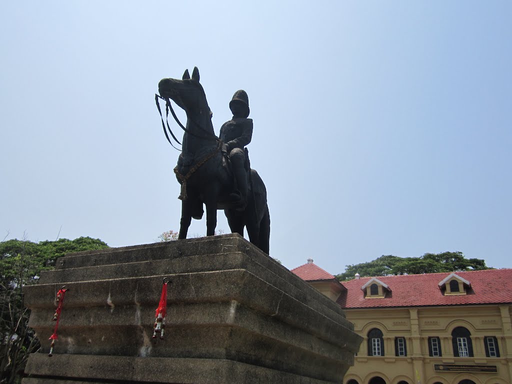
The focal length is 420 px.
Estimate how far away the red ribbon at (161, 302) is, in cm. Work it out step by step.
Endpoints: (166, 282), (161, 317)
Actual size ≈ 32.2 cm
Size in pixels = √((166 - 161)² + (317 - 282)²) = 35 px
Distance = focal length × actual size / size in pixels = 420 × 32.2 / 35 = 386.4 cm
